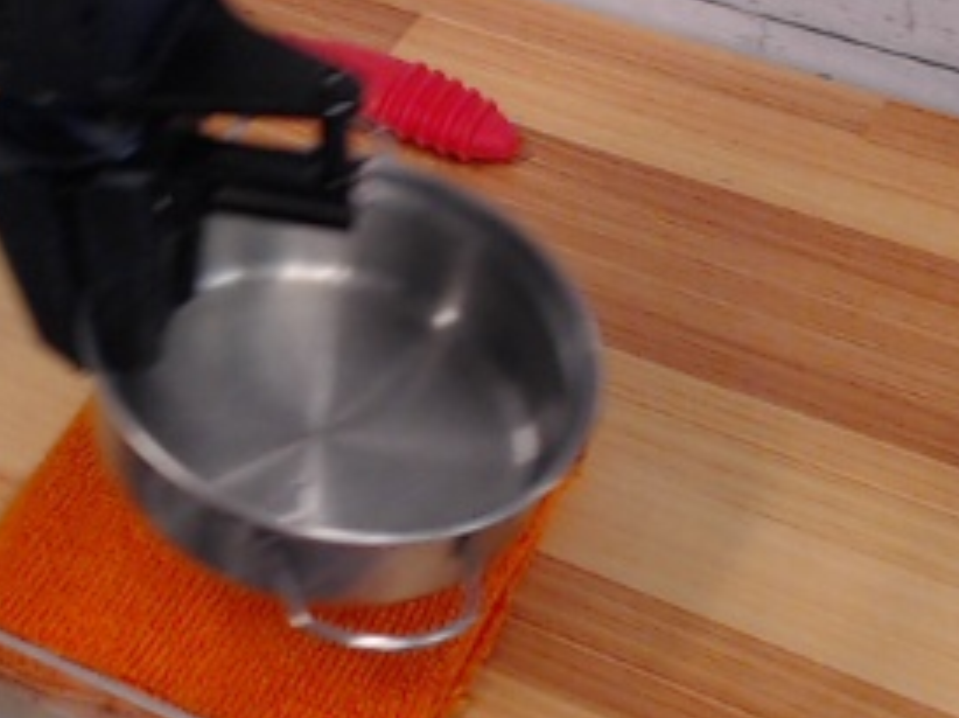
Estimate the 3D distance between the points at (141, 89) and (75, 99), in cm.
1.1
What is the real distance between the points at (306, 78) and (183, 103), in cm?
2.1
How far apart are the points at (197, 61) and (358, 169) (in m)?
0.034
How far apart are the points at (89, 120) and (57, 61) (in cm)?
2.7
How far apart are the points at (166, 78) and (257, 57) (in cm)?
1.6
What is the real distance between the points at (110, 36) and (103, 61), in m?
0.006
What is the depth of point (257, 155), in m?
0.376
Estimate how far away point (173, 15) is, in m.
0.372
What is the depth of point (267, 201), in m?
0.377
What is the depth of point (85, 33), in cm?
35.4
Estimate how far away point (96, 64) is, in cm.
35.8
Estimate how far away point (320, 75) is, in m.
0.363
